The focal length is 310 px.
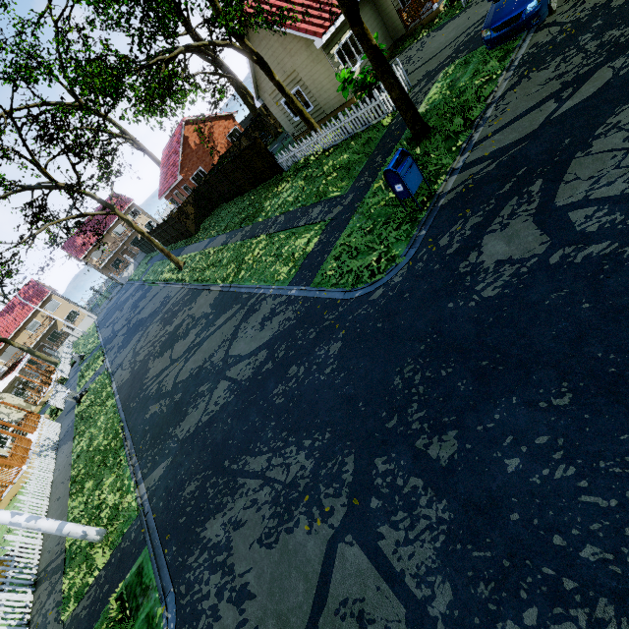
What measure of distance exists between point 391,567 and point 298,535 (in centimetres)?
159

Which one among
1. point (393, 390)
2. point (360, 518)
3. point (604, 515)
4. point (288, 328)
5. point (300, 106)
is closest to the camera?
point (604, 515)

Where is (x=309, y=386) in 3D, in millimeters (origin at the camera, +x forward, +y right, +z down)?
(6539, -112, 1502)

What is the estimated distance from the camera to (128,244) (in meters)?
56.0

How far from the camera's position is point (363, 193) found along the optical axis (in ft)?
33.4

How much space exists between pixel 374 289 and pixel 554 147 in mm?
4212

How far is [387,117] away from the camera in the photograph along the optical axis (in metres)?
12.3

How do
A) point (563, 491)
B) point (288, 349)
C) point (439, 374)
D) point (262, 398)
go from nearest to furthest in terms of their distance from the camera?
point (563, 491) → point (439, 374) → point (262, 398) → point (288, 349)

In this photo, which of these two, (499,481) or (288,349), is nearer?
(499,481)

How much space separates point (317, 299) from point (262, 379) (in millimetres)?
2502

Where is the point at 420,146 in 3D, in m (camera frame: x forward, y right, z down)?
(9.29, 3.12, -4.95)

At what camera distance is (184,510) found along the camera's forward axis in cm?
689

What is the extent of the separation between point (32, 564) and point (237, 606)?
384 inches

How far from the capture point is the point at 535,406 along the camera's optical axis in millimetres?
3707

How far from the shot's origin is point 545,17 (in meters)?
8.71

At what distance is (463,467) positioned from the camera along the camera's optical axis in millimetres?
3830

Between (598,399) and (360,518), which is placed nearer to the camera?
(598,399)

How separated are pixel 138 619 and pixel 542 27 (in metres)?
17.3

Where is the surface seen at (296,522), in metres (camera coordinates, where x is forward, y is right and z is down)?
(4.90, -0.28, 3.24)

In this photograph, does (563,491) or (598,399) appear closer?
(563,491)

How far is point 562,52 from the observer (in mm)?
7512

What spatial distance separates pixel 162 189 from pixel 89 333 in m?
19.9

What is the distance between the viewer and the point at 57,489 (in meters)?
12.8
